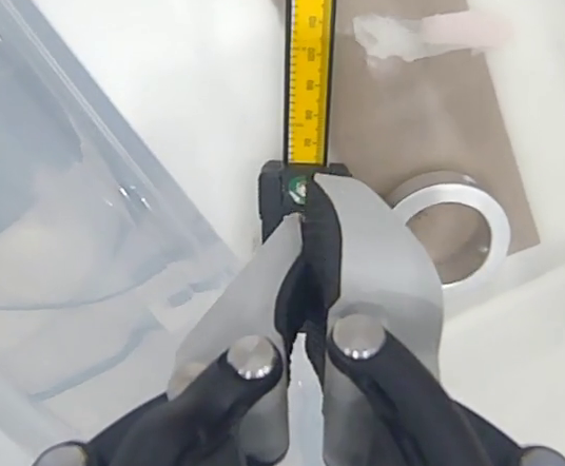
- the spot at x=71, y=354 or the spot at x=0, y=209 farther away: The spot at x=71, y=354
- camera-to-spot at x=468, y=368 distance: 23.0cm
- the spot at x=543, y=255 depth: 20.1cm
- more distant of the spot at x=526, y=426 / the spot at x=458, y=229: The spot at x=526, y=426
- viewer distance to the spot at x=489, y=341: 22.3cm
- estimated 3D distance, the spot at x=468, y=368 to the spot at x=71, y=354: 18.4cm
